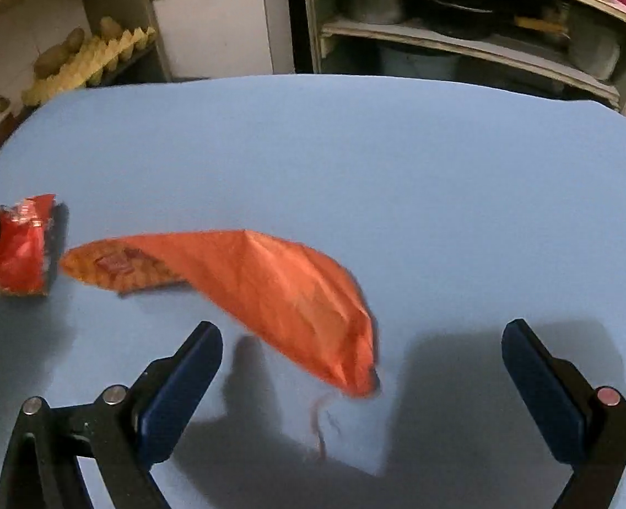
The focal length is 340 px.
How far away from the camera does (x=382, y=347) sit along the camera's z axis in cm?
12.3

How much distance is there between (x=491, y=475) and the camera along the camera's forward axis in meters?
0.090

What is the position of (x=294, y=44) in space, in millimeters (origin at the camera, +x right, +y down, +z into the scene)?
(-57, -486, 690)

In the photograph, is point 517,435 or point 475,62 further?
point 475,62

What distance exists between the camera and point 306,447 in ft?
0.349

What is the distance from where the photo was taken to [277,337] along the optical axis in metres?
0.109

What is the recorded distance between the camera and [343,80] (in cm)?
21.5

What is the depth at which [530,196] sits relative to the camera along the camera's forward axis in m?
0.149

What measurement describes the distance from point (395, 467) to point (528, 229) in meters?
0.122

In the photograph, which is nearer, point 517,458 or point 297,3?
point 517,458

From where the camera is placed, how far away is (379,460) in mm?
100

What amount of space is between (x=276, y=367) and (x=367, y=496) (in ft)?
0.192

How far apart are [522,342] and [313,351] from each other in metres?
0.067

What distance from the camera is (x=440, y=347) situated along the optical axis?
0.119 m

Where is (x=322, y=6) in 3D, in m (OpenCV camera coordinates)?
(0.003, -0.542, 0.605)

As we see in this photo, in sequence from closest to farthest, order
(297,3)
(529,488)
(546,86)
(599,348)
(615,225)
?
1. (529,488)
2. (599,348)
3. (615,225)
4. (297,3)
5. (546,86)

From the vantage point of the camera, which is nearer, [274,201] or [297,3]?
[274,201]

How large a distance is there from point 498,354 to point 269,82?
0.723 feet

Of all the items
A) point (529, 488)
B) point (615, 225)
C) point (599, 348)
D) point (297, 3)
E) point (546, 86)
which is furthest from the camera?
point (546, 86)

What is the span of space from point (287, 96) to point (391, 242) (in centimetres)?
13.0

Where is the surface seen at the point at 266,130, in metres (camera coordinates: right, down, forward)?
(-0.029, -0.074, 0.195)

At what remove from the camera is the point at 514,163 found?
16.1 centimetres
